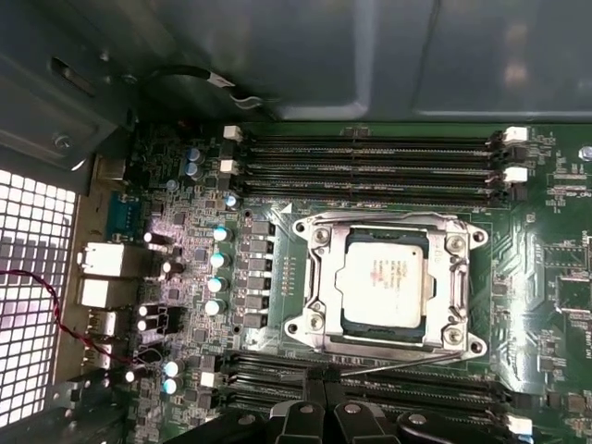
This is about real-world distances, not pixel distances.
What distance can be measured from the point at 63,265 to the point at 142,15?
5.03 inches

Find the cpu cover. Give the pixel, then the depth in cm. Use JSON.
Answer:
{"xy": [319, 278], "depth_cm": 19.8}

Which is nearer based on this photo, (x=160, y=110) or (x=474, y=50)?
(x=474, y=50)

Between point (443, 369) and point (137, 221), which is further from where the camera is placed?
point (137, 221)

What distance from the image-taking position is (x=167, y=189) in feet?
0.744

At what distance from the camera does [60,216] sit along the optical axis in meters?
0.185

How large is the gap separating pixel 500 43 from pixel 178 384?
22.1cm

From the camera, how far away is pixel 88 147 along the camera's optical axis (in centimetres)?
18.0

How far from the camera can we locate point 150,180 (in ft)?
0.753

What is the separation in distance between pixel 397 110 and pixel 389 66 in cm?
4.1

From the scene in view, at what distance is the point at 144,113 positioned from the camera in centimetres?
21.3

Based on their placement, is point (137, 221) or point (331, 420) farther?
point (137, 221)

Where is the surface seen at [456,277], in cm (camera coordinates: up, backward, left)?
(-2.5, -18.4, -8.2)

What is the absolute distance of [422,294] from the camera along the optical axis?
18.5 cm

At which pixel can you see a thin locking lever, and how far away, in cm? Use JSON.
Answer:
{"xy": [407, 363], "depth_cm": 18.7}

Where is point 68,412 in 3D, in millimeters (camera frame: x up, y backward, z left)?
(-99, -194, 121)

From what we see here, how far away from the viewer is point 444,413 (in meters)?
0.178

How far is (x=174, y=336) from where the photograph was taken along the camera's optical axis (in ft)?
0.697

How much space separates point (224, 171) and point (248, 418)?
13.5 cm
